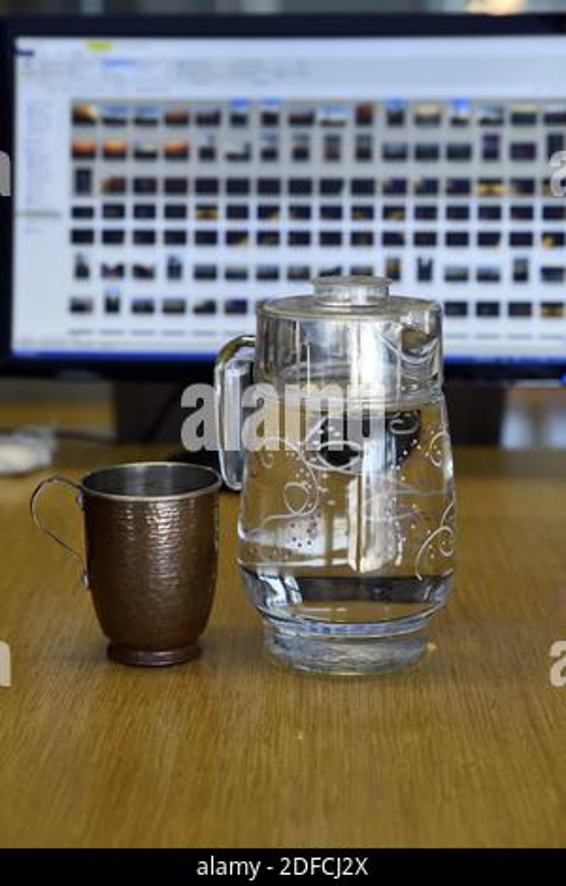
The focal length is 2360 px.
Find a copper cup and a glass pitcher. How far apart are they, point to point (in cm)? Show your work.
Copper cup: at (148, 557), depth ~ 131.1 cm
Glass pitcher: at (340, 474), depth ~ 130.1 cm
Offset in the image plane ~ 11.6 cm
Depth offset = 131.1 - 130.1 = 1.0 cm
Total distance = sqrt(offset in the image plane**2 + depth offset**2) = sqrt(11.6**2 + 1.0**2) = 11.6 cm
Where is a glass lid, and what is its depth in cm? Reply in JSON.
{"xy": [348, 300], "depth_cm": 134.3}
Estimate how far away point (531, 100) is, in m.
1.843
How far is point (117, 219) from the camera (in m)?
1.873
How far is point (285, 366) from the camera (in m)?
1.323
